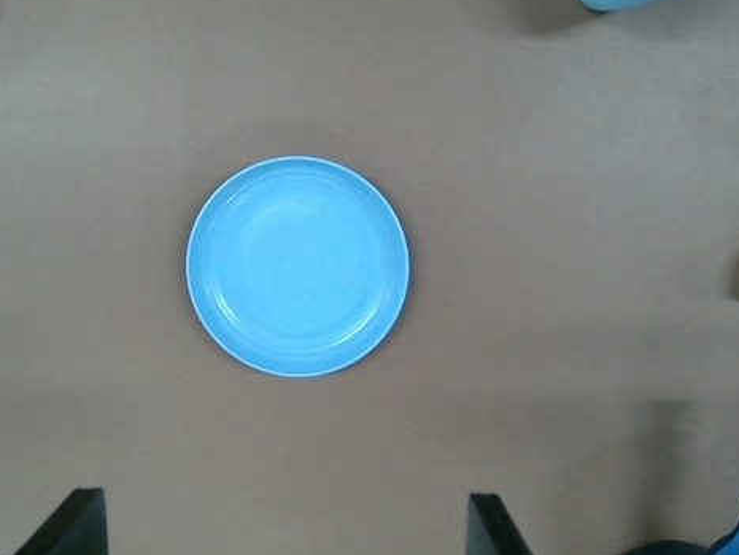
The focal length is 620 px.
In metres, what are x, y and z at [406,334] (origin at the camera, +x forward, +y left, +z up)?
(0.588, -0.034, -0.054)

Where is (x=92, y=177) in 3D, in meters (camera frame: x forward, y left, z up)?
(0.549, 0.254, 0.092)

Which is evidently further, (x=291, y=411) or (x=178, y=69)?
(x=291, y=411)

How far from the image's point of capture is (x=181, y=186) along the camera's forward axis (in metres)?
0.556

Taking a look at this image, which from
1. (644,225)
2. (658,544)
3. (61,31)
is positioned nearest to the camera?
(61,31)

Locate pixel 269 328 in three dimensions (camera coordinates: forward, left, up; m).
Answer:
(0.571, 0.094, -0.048)

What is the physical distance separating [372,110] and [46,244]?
326 mm

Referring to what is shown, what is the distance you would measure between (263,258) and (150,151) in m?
0.141

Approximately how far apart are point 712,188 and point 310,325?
15.46 inches

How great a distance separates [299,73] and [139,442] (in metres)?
0.383

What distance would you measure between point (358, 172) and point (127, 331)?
264 mm

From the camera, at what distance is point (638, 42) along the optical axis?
56.1cm

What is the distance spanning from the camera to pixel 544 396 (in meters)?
0.605

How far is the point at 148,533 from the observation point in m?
0.602

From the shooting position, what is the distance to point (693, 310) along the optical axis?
0.601 metres

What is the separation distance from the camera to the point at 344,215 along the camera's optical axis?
0.561 m

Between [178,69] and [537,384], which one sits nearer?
[178,69]

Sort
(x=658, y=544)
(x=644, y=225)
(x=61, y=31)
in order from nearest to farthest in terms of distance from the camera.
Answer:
1. (x=61, y=31)
2. (x=644, y=225)
3. (x=658, y=544)

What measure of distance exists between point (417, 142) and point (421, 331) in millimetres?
176

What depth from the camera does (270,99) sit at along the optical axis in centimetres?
54.9

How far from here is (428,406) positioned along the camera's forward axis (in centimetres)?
59.9

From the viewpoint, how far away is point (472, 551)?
0.141 m
